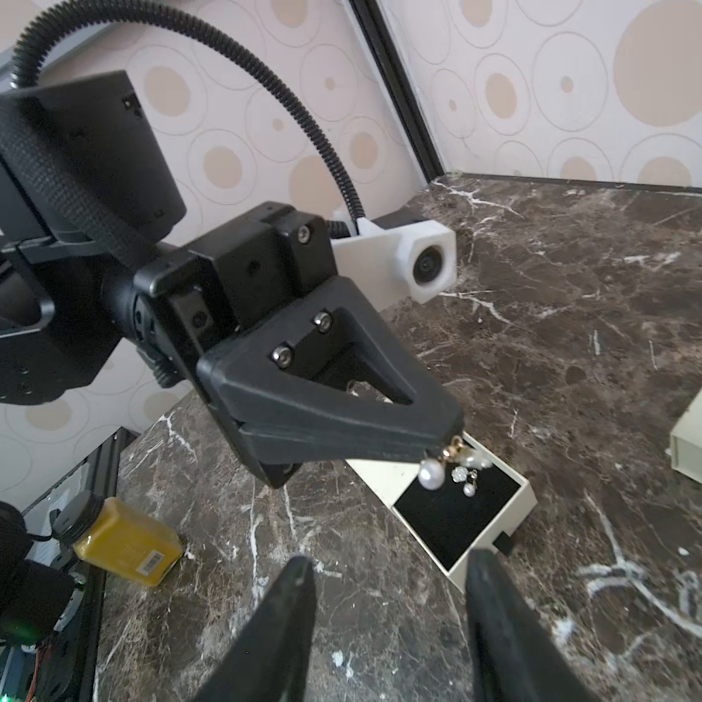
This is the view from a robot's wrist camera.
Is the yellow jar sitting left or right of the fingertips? left
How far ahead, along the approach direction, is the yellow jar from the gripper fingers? about 0.186 m
